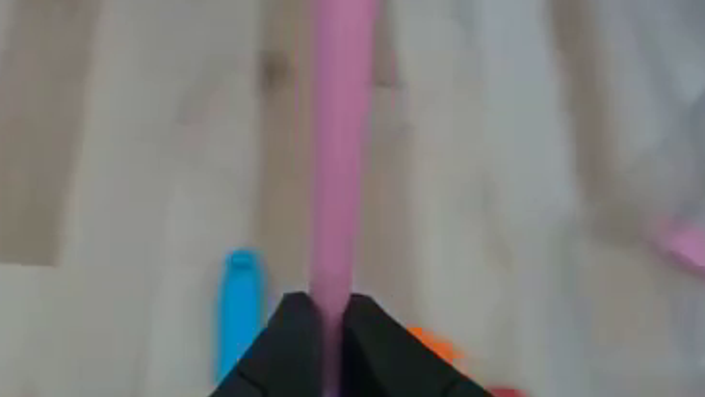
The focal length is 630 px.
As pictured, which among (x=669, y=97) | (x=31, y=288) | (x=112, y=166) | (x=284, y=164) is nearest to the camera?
(x=31, y=288)

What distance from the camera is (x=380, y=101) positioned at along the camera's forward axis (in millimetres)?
349

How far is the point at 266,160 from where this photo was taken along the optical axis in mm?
316

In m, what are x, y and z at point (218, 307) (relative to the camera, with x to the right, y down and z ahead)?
(-0.062, 0.050, 0.280)

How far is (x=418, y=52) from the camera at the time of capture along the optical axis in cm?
36.8

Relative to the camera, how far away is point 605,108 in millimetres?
385

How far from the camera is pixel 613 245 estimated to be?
34.8 centimetres

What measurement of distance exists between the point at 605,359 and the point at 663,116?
0.16 m

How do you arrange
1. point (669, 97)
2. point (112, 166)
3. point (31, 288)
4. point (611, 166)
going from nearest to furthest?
point (31, 288) < point (112, 166) < point (611, 166) < point (669, 97)

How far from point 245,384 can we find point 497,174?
0.966ft

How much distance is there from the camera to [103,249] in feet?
0.91

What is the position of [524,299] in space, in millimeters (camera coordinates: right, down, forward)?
(84, 50, 322)

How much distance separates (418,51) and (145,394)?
0.778 ft

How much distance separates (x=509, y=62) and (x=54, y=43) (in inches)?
10.03

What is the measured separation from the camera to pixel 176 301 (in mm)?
276

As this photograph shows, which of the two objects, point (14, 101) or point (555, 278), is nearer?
point (14, 101)

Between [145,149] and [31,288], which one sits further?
[145,149]

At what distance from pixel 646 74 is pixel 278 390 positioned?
0.39m

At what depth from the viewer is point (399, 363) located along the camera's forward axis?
3.07 inches

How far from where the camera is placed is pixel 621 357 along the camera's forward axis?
32.3cm

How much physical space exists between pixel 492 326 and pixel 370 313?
0.750 feet

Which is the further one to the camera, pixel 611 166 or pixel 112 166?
pixel 611 166

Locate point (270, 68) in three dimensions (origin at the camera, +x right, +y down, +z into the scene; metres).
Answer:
(-0.045, -0.070, 0.339)
